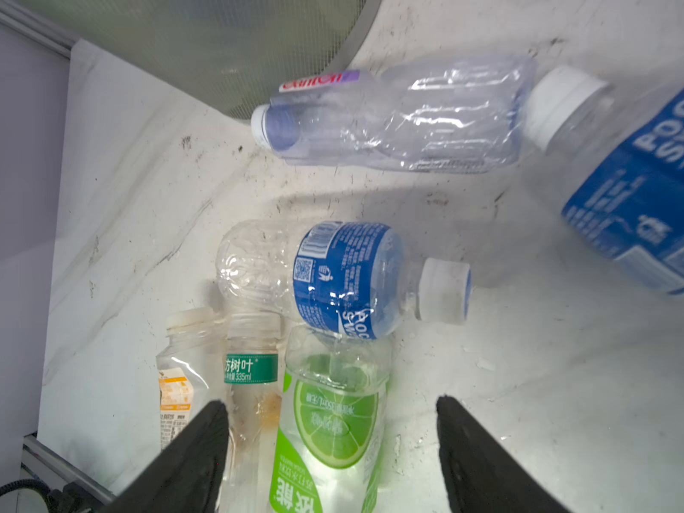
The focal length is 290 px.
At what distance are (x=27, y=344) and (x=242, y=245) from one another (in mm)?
630

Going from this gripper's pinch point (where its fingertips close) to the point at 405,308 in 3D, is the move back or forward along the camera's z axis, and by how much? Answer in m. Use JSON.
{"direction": "forward", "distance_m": 0.061}

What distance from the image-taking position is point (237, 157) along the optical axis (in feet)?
0.94

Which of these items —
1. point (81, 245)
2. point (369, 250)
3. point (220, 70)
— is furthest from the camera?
point (81, 245)

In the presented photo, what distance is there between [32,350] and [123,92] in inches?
18.87

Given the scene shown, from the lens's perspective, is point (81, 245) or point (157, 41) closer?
point (157, 41)

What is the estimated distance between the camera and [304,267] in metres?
0.16

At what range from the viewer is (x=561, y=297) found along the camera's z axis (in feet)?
0.52

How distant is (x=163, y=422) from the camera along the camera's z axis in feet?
0.78

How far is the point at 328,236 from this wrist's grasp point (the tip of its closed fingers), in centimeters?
8.8

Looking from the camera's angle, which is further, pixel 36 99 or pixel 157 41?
pixel 36 99

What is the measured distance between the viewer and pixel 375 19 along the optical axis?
0.22 m

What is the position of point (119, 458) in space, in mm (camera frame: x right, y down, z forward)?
(-278, 236, 352)

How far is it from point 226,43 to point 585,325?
0.25m

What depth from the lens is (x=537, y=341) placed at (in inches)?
6.36

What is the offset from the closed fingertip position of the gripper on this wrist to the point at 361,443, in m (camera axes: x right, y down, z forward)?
(0.016, 0.044, 0.060)

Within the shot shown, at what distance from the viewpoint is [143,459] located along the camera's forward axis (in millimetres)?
325

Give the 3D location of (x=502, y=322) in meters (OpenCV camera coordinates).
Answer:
(0.091, 0.035, 0.170)

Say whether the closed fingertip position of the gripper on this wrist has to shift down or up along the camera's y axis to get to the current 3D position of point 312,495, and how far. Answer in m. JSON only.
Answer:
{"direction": "down", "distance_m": 0.070}

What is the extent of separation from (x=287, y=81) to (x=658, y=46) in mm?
211

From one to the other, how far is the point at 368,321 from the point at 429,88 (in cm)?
11.6

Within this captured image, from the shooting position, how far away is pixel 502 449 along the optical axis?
7.3 cm

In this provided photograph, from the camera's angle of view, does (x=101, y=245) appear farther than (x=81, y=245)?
No

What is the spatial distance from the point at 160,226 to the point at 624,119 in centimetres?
40.3

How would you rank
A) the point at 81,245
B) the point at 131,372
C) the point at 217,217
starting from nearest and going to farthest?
the point at 217,217 → the point at 131,372 → the point at 81,245

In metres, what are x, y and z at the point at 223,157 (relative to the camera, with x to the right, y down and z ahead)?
(-0.126, -0.098, 0.297)

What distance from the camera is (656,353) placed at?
0.461 ft
